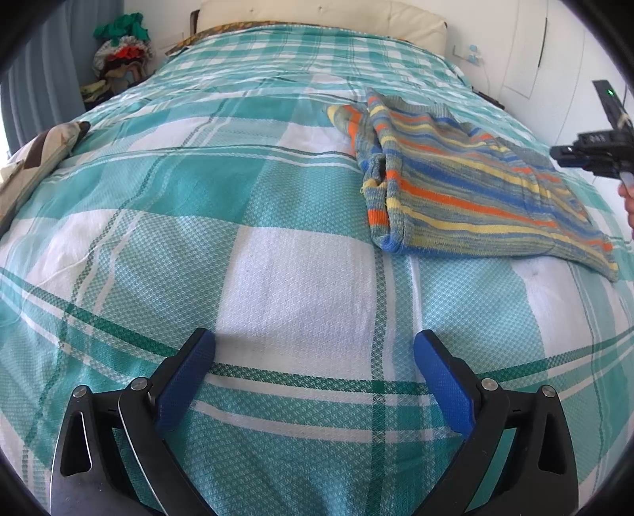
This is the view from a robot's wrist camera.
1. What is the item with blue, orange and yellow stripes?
A folded striped knit garment
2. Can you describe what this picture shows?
A gripper with two blue-padded black fingers is held over a bed with a teal and white checked cover, where a folded striped knit garment lies, with another black device at the right edge.
3. Range to the small striped sweater seen at (456,191)? Answer in a sentence.
I'd estimate 15.8 cm.
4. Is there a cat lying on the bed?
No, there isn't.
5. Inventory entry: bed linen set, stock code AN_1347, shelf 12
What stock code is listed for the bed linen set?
The stock code listed is AN_1347.
